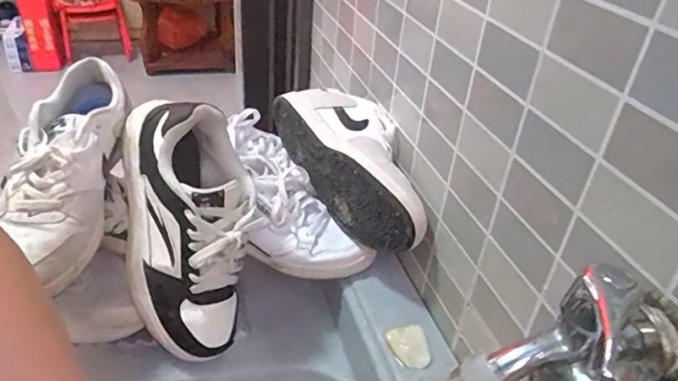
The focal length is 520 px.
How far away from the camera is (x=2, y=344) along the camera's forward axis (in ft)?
1.074

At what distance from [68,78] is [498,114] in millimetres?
429

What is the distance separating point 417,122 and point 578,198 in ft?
0.781

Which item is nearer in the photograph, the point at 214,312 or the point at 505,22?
the point at 505,22

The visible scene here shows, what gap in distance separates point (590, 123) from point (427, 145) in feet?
0.706

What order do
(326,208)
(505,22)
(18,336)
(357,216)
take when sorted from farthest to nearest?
(326,208) > (357,216) > (505,22) > (18,336)

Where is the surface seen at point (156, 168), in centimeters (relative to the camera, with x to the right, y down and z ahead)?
(-17.4, -2.1, 48.5)

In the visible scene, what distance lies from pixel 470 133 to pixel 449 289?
16.5 centimetres

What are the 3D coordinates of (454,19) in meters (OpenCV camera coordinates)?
(0.099, -0.148, 0.454)

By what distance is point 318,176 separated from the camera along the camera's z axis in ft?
2.003

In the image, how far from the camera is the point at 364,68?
2.190ft

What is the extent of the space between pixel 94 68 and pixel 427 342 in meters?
0.453

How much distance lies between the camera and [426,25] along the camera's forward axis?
0.496 metres

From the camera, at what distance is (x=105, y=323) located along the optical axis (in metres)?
0.525

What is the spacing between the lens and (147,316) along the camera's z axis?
0.528 m

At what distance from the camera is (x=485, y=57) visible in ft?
1.369

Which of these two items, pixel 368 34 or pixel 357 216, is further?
pixel 368 34

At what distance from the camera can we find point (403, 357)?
51.4 cm

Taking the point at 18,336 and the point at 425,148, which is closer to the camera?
the point at 18,336

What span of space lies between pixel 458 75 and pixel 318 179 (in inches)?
8.59

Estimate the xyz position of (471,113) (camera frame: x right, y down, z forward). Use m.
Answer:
(0.112, -0.066, 0.450)

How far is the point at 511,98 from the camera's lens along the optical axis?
394 millimetres

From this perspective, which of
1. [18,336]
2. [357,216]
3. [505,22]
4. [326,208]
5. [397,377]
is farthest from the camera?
[326,208]
